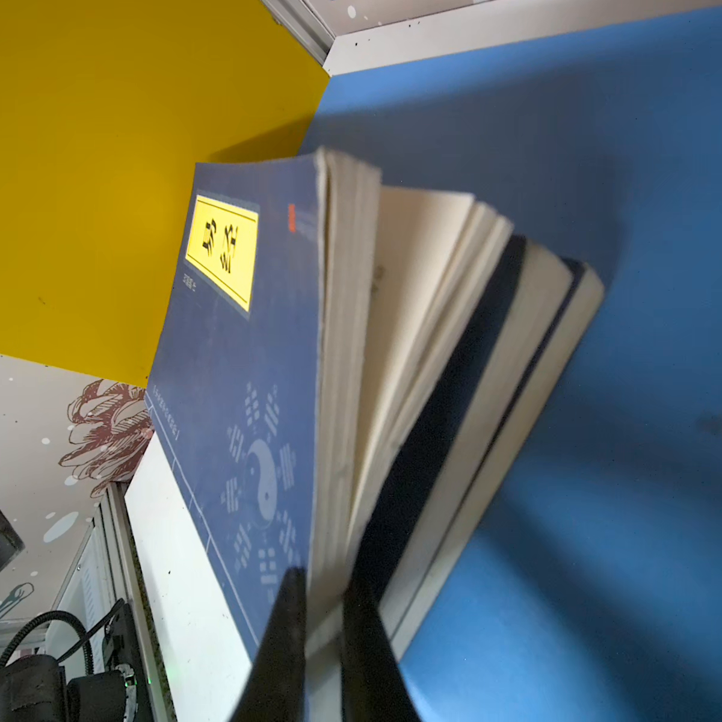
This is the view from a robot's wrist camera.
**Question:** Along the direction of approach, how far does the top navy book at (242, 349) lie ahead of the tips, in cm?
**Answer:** It's 6 cm.

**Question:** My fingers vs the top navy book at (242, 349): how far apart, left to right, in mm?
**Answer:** That's 25 mm left.

